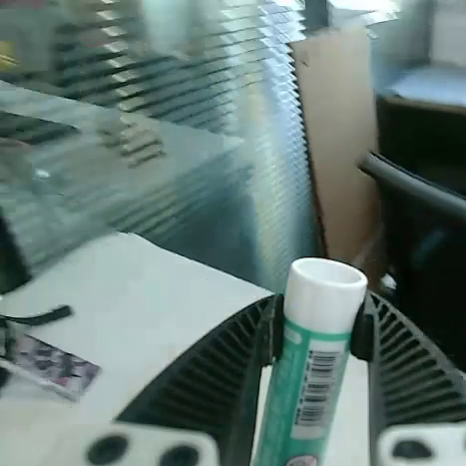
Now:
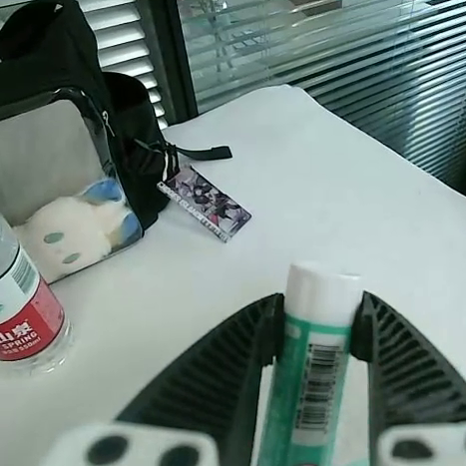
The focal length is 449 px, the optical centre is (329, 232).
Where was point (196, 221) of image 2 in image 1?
[40, 389]
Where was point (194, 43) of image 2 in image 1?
[19, 210]
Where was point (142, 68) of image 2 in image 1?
out of view
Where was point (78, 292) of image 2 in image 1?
out of view
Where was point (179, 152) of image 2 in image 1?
[14, 322]
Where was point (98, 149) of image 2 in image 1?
out of view
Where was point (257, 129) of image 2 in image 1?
[97, 280]
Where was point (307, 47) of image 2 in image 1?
[137, 196]
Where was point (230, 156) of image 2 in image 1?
[70, 313]
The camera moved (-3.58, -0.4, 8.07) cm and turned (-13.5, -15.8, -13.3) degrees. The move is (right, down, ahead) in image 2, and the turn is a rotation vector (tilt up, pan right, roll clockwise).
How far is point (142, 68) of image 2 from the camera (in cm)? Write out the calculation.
In image 1: out of view, so can't triangulate
Estimated depth ≈ 60.5 cm
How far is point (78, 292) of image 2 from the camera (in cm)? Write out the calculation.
In image 1: out of view, so can't triangulate
Estimated depth ≈ 44.8 cm
